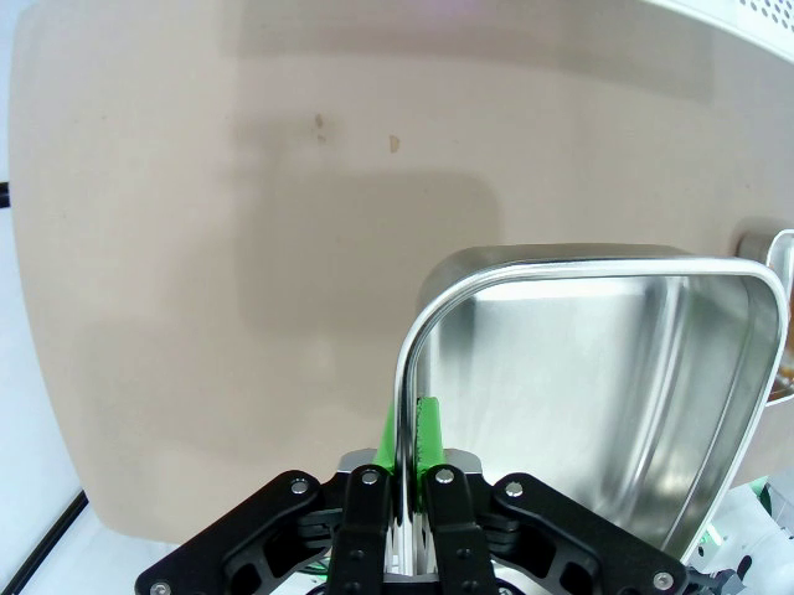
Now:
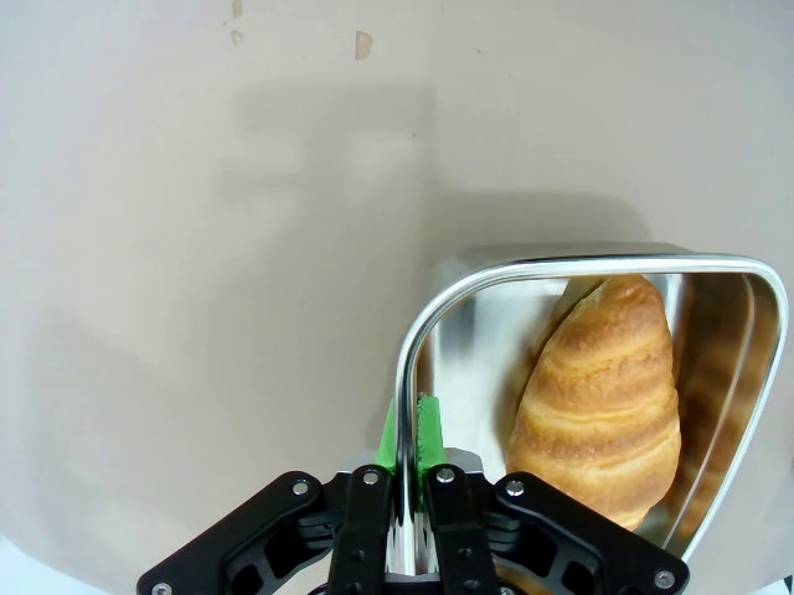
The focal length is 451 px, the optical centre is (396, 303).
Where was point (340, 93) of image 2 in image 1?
[385, 172]
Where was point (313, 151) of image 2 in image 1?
[373, 204]
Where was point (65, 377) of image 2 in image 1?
[201, 358]
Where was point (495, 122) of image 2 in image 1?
[467, 180]
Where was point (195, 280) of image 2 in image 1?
[306, 281]
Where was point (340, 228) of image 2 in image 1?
[390, 244]
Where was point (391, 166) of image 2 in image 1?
[415, 209]
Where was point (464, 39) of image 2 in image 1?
[447, 136]
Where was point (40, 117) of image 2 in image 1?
[180, 184]
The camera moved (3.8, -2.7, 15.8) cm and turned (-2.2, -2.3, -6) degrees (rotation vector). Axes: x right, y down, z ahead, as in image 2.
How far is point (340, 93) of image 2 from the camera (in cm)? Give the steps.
In image 1: (385, 172)
Lens distortion: too large to triangulate
Estimated depth ≈ 16.6 cm
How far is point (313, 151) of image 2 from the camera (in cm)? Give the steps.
In image 1: (373, 204)
Lens distortion: too large to triangulate
Estimated depth ≈ 17.3 cm
